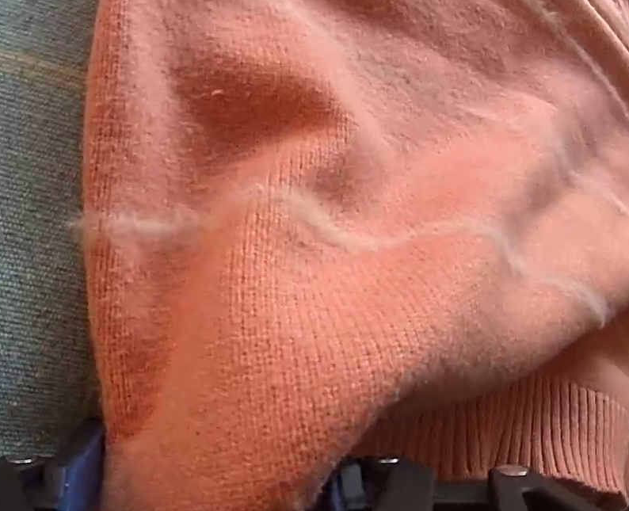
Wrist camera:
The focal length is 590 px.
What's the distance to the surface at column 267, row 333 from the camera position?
0.114 m
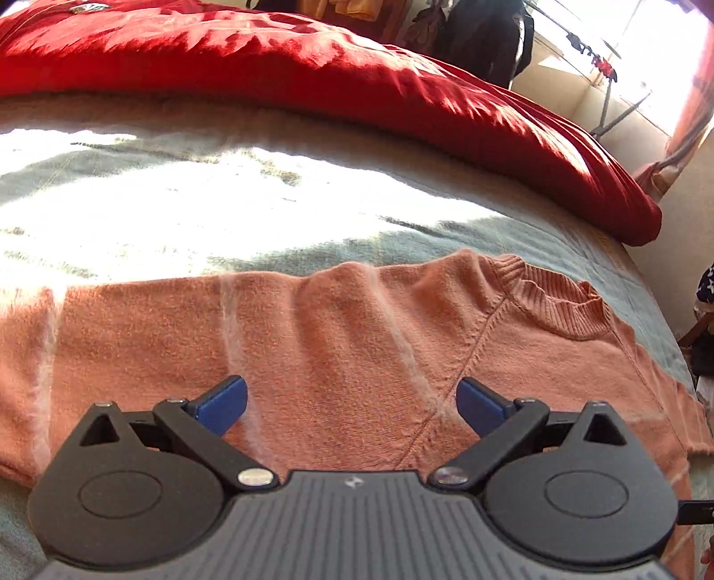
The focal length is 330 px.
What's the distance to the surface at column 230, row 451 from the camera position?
0.069 m
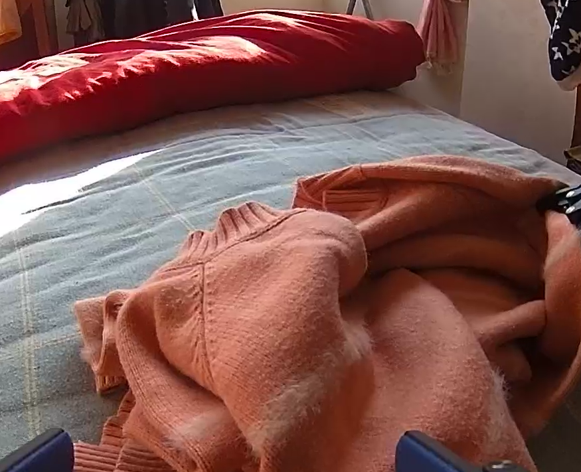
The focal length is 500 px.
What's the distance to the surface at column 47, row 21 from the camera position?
1.600 m
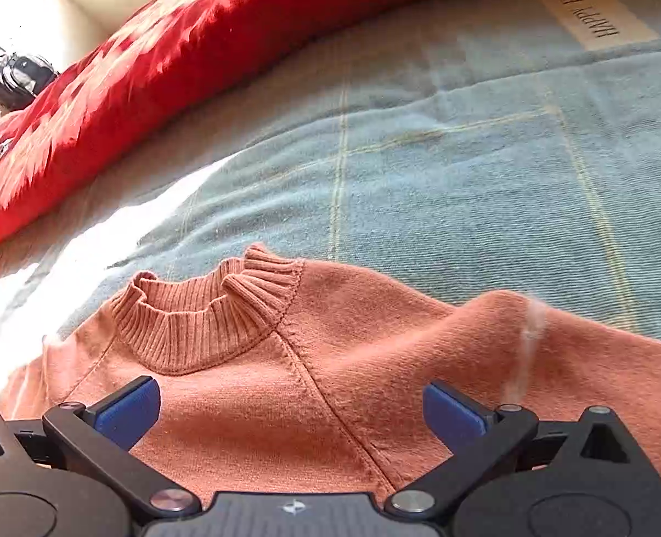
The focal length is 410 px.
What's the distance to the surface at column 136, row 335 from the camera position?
0.296 m
